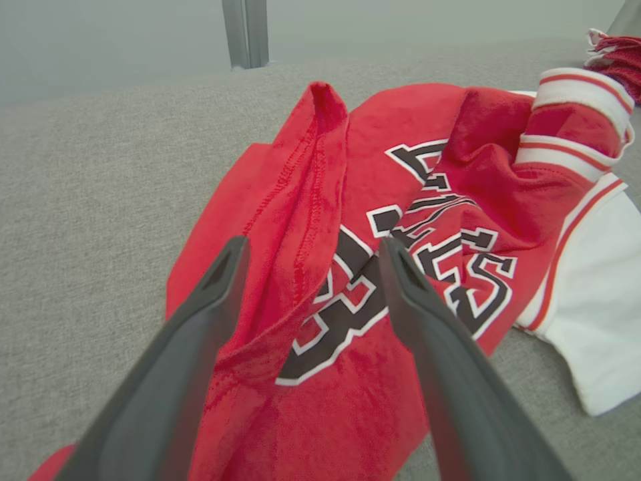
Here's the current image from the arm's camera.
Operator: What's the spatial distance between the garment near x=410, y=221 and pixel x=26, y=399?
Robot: 20.3 centimeters
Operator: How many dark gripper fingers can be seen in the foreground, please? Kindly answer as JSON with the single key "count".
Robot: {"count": 2}
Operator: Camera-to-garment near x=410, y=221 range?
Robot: 18.6 centimeters
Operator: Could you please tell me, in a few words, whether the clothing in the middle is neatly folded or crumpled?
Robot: Crumpled
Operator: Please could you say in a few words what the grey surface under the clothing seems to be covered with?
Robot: Woven grey fabric
